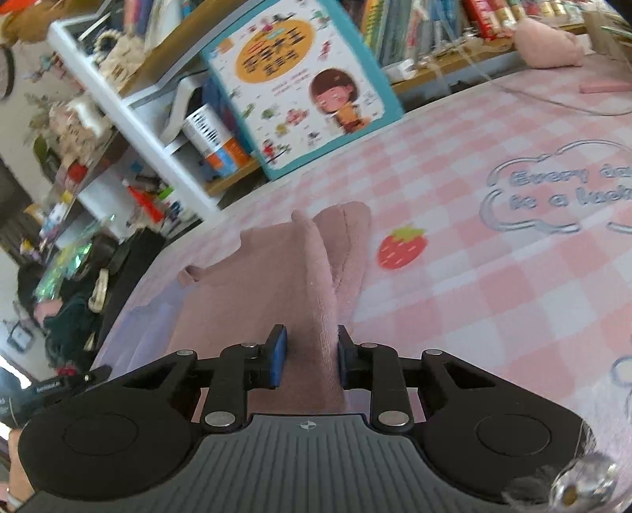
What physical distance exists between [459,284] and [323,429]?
0.127 metres

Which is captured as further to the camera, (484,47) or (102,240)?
(102,240)

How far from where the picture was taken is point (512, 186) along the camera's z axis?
0.168 m

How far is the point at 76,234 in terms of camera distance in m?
0.940

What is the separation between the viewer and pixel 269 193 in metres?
0.450

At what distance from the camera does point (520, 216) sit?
0.149 m

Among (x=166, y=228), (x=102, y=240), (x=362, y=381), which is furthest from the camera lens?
(x=166, y=228)

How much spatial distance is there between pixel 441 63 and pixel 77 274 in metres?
0.927

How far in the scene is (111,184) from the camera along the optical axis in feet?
2.590

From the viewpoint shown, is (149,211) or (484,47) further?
(149,211)

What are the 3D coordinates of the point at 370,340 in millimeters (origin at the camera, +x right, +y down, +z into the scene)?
(36, 44, 161)

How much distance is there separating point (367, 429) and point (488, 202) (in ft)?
0.595

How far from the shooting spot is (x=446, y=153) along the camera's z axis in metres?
0.243

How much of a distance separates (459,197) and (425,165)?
72 millimetres

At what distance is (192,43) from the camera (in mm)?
421

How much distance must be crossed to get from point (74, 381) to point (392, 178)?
0.410m

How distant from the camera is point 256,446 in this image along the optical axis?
0.159 feet

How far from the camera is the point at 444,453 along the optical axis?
1.70 inches

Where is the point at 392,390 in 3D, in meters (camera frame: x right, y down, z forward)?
(0.021, 0.032, 0.067)

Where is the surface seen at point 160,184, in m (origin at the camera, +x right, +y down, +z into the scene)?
(-0.413, -0.224, 0.746)

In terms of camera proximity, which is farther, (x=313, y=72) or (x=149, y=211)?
(x=149, y=211)

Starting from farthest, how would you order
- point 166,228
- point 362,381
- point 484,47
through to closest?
point 166,228 → point 484,47 → point 362,381

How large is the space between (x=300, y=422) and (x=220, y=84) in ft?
1.714
